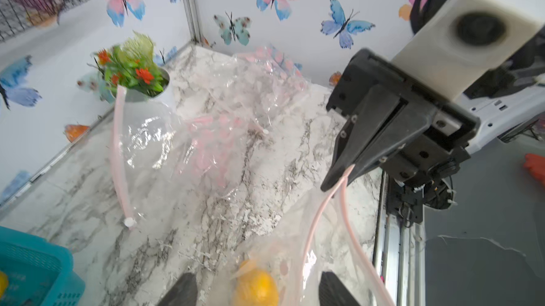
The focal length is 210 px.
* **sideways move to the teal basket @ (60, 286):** 254 millimetres to the left
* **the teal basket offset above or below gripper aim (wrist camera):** 167 millimetres down
